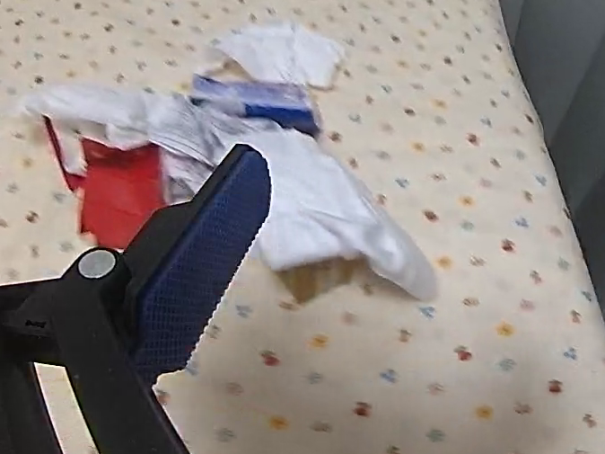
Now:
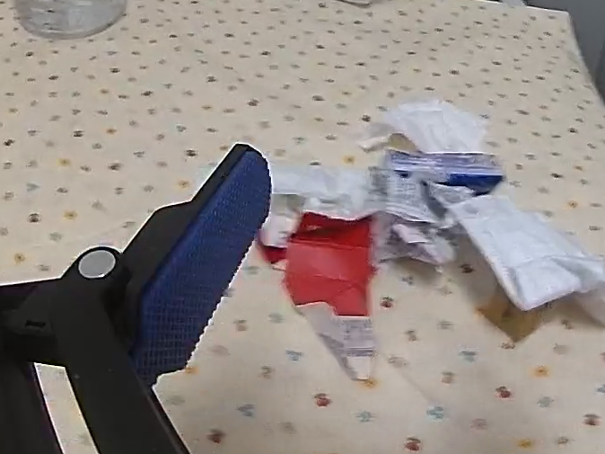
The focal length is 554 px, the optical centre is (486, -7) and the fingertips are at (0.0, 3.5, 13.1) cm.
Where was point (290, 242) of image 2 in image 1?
[88, 170]
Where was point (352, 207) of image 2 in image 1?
[143, 136]
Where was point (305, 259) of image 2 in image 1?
[99, 189]
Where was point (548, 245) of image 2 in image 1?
[321, 197]
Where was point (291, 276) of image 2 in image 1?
[87, 206]
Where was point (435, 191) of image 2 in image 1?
[215, 123]
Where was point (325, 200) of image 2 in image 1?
[121, 126]
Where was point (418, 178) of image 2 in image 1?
[208, 107]
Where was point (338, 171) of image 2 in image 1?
[159, 98]
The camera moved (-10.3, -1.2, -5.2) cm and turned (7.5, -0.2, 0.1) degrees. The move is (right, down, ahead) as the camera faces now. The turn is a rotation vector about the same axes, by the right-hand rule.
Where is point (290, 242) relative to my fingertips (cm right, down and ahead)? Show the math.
In image 1: (88, 170)
Lens distortion: too large to triangulate
Depth ≈ 26.4 cm
Right of the camera ≈ -10.6 cm
Down from the camera ≈ 13.5 cm
Offset = (right, down, depth) − fingertips = (-10.6, 13.5, 26.4) − (0.0, 3.5, 13.1) = (-10.6, 10.0, 13.3) cm
Between the fingers? no
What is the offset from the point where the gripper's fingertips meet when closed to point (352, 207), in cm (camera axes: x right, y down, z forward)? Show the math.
In image 1: (143, 136)
Lens distortion: too large to triangulate
Depth ≈ 30.4 cm
Right of the camera ≈ -7.9 cm
Down from the camera ≈ 12.7 cm
Offset = (right, down, depth) − fingertips = (-7.9, 12.7, 30.4) − (0.0, 3.5, 13.1) = (-7.9, 9.2, 17.3) cm
Between the fingers? no
